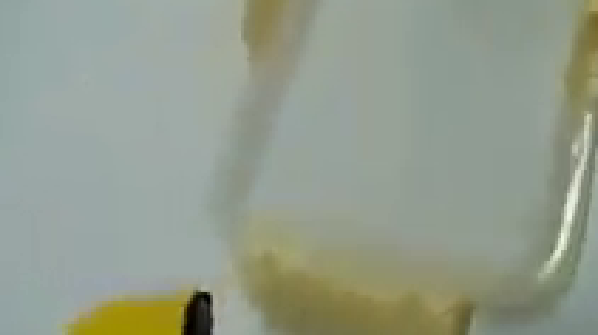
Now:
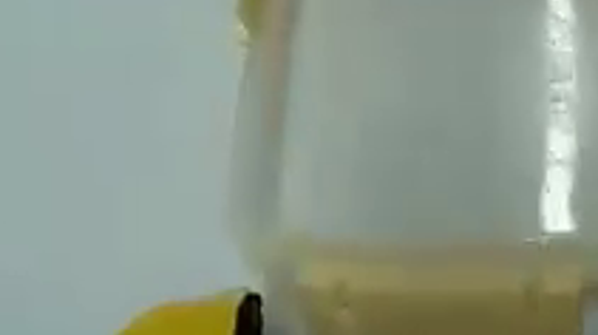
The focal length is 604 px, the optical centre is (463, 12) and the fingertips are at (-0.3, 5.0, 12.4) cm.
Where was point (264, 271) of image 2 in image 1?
[234, 260]
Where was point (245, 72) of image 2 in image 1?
[246, 86]
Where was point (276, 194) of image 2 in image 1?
[246, 196]
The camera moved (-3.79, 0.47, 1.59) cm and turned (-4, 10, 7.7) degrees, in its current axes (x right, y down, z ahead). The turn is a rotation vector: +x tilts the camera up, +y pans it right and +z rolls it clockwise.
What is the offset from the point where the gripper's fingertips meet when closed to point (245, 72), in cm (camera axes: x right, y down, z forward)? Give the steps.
Same point in image 1: (246, 86)
Lens distortion: small
Without the rotation = (246, 86) rotated by (4, -10, -7.7) degrees = (131, 86)
Parallax in x = 131 - 245 = -114 px
Pixels from centre = 131 - 463 = -332 px
Depth = (focal length * move right - pixels from centre * move ahead) / parallax = (604 * (-3.79) - (-332) * 1.59) / (-114) = (-2289.16 - (-527.88)) / (-114) = -1761.28 / (-114) = 15.4 cm
Right of the camera ~ -5.8 cm
Down from the camera ~ 1.6 cm
From the fingertips = (right, down, depth) - fingertips = (-5.8, 1.6, 15.4) - (-0.3, 5.0, 12.4) = (-5.5, -3.4, 3.0) cm
Would closing now pinch that exact spot? no
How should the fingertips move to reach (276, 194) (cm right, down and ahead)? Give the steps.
Same point in image 1: (246, 196)
Lens distortion: noticeable, but triangulation still works here
Without the rotation = (246, 196) rotated by (4, -10, -7.7) degrees = (151, 199)
Parallax in x = 151 - 276 = -125 px
Pixels from centre = 151 - 463 = -312 px
Depth = (focal length * move right - pixels from centre * move ahead) / parallax = (604 * (-3.79) - (-312) * 1.59) / (-125) = (-2289.16 - (-496.08)) / (-125) = -1793.08 / (-125) = 14.3 cm
Right of the camera ~ -4.7 cm
Down from the camera ~ 4.6 cm
From the fingertips = (right, down, depth) - fingertips = (-4.7, 4.6, 14.3) - (-0.3, 5.0, 12.4) = (-4.4, -0.4, 1.9) cm
Would closing now pinch that exact spot? no
